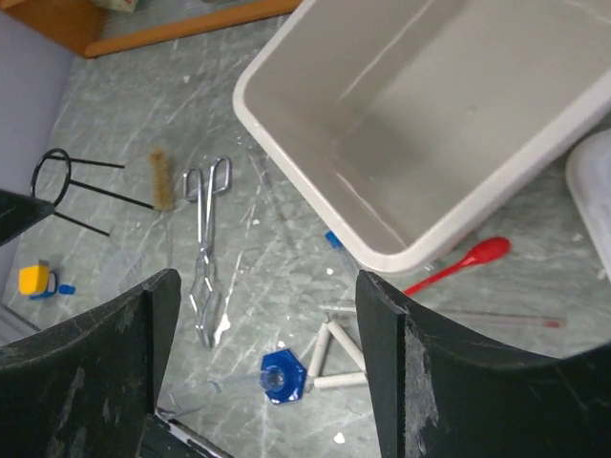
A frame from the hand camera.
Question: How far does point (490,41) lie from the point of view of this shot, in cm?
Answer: 39.4 cm

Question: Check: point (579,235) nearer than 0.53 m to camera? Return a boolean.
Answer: true

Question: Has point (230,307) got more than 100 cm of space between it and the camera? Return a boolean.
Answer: false

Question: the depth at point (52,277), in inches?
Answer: 25.5 in

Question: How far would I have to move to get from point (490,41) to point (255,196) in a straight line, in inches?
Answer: 11.3 in

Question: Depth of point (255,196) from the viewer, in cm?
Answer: 49.4 cm

